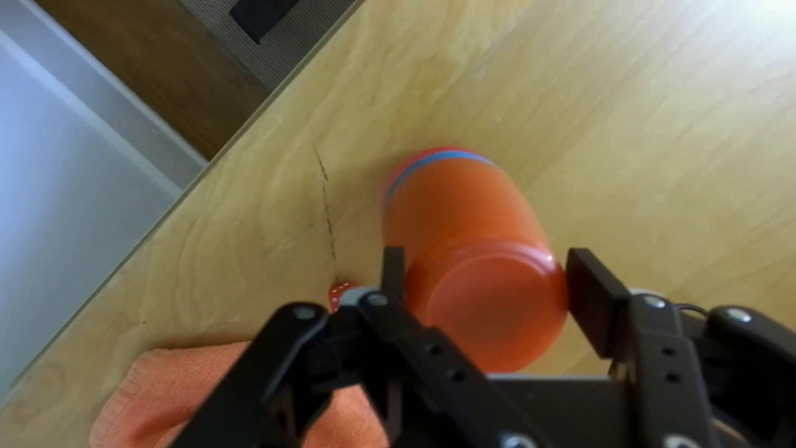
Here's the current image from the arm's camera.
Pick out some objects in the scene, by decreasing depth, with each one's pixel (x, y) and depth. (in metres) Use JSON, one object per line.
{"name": "orange cloth", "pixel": [162, 389], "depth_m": 0.311}
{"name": "red polka dot object", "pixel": [336, 291], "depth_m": 0.295}

